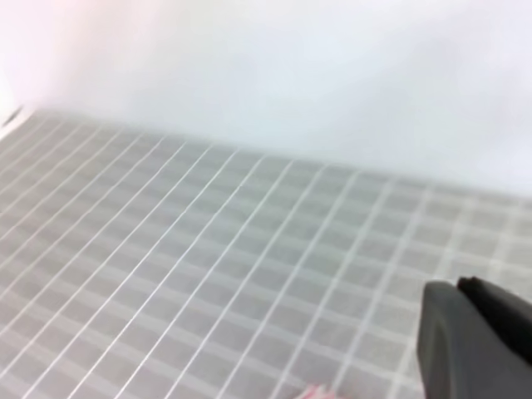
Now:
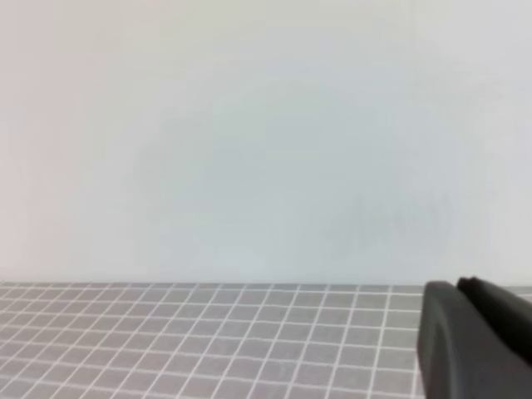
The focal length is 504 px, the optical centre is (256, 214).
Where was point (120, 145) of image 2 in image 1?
out of view
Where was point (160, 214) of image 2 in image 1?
[200, 86]
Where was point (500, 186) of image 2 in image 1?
out of view
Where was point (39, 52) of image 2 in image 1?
out of view
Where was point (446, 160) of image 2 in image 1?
out of view
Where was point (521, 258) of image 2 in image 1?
out of view
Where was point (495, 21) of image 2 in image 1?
out of view
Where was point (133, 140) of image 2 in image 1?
out of view
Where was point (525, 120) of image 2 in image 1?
out of view
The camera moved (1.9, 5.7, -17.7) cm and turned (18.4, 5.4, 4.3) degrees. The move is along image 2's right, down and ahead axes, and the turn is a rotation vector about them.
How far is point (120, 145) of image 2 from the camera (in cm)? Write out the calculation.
In image 1: out of view, so can't triangulate
Estimated depth ≈ 81.5 cm
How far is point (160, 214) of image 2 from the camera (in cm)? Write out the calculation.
In image 1: (200, 86)
Lens distortion: small
With the camera's turn undone = (200, 86) rotated by (-18.4, -5.4, -4.3) degrees = (150, 256)
Shift in y = 256 - 214 = 42 px
Pixels from centre = 256 - 214 = 42 px
Depth = (focal length * move down - pixels from centre * move ahead) / shift = (504 * 5.7 - 42 * (-17.7)) / 42 = (2872.8 - (-743.4)) / 42 = 3616.2 / 42 = 86.1 cm
